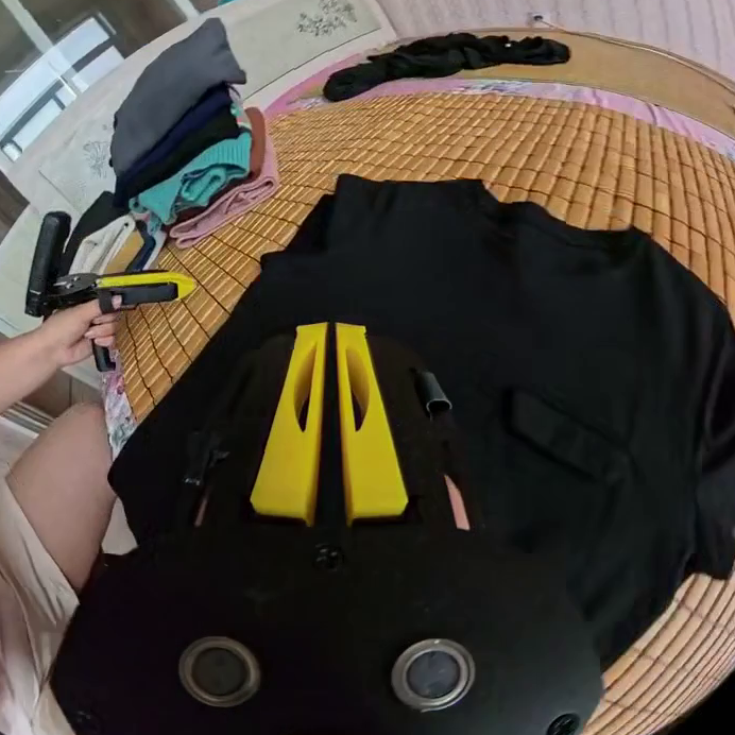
the spot at (515, 98) depth from viewpoint - 0.394m.
distance from camera to the spot at (233, 249) - 0.436m.
deeper object, the spot at (501, 119) vs the spot at (342, 257) - The spot at (501, 119).
depth to the spot at (84, 269) - 0.419m.
farther of the spot at (102, 183) and the spot at (203, 214) - The spot at (102, 183).
distance from the spot at (233, 249) to the spot at (501, 119) - 0.529m.
d(the spot at (84, 269), the spot at (342, 257)) - 0.582m.
